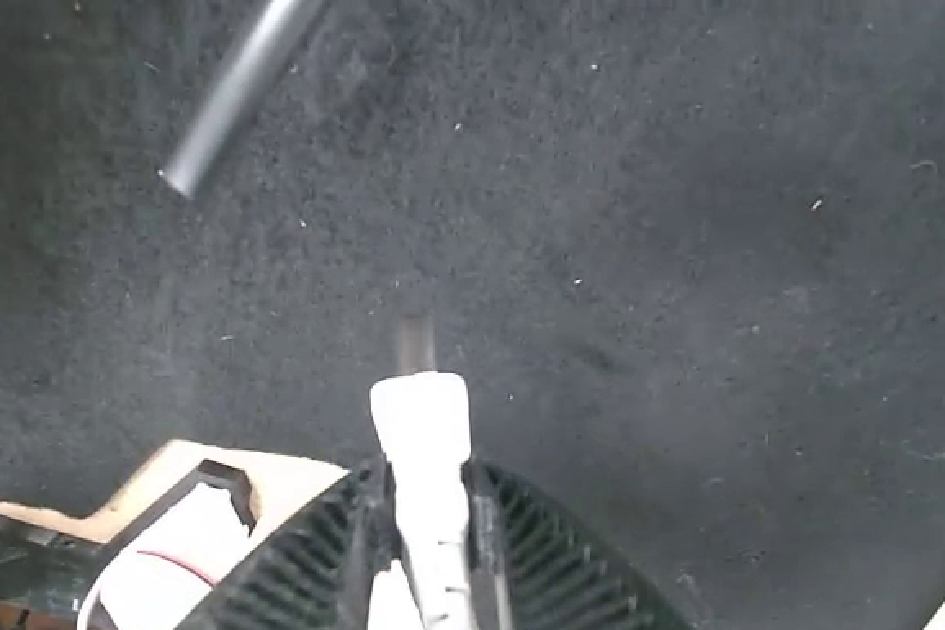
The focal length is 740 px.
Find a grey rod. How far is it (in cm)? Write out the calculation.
Position in the image: (241, 90)
Opposite edges: (219, 75), (258, 101)
Size in pixels = √((258 - 219)² + (101 - 75)²) = 47 px
Physical size ≈ 1.0 cm
Distance from the camera = focal length · physical size / size in pixels = 740 · 1.0 / 47 = 15.7 cm
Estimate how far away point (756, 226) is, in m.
0.179
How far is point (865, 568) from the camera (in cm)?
23.0
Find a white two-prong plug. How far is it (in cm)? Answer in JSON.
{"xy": [420, 444], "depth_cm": 12.5}
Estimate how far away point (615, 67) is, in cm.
16.3
